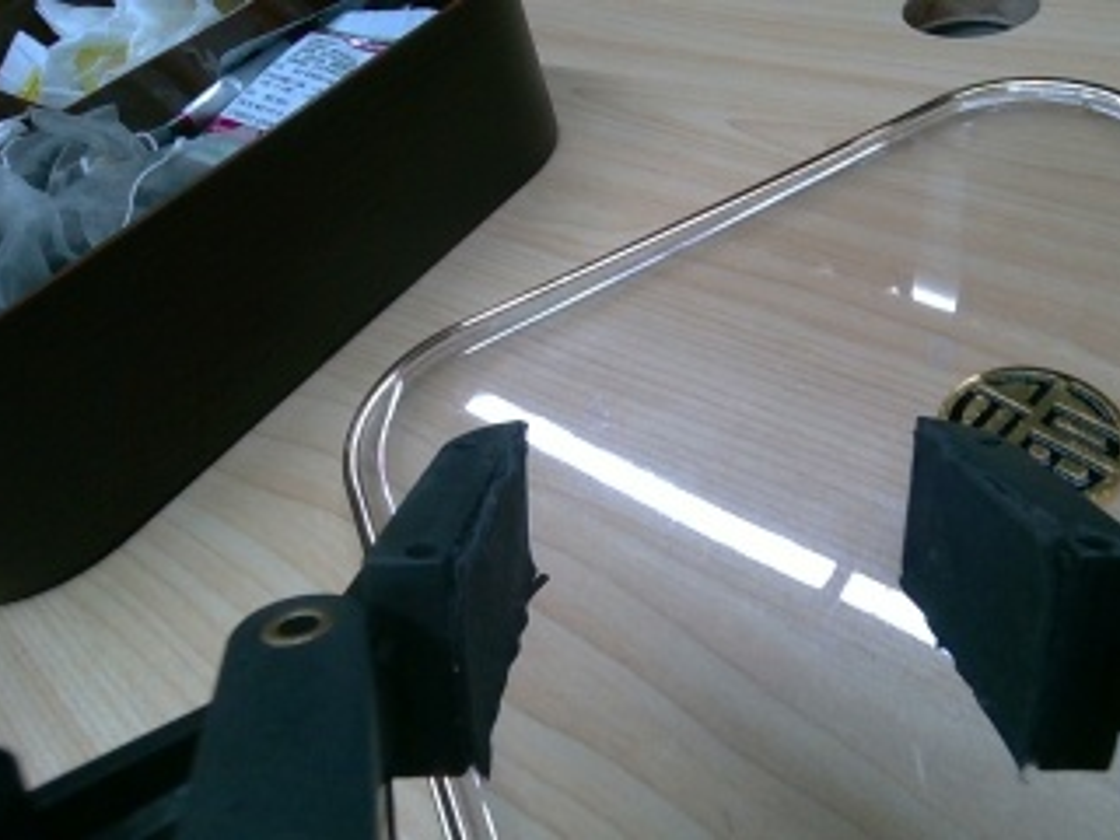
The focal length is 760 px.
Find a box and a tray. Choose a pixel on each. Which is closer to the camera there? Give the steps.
Box: at (96, 393), depth ≈ 18.0 cm
Tray: at (1034, 229), depth ≈ 21.2 cm
Depths: 18.0 < 21.2
Closer to the camera: box
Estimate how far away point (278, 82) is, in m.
0.24
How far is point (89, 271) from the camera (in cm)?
17.0
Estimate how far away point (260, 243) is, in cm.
20.0
